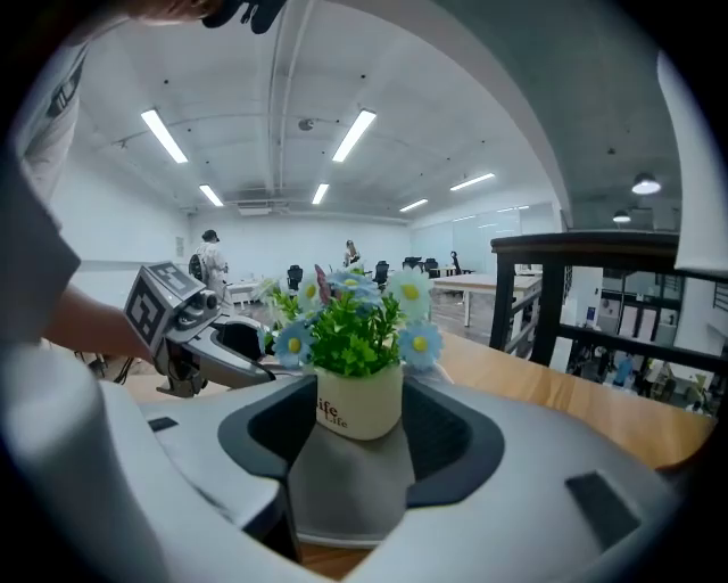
Depth to the point at x=363, y=156, please. Answer in cm. 340
Judging from the image, how far is the point at x=239, y=249 from the point at x=436, y=174 (cm)? 629
depth from camera for the point at x=239, y=249
Answer in cm. 450
Out of the point at x=346, y=230 and the point at x=272, y=169, which is closer in? point at x=272, y=169
What's the camera's distance to the point at x=296, y=228 (cm)? 501
closer one? the point at x=436, y=174 / the point at x=322, y=154 point at x=322, y=154
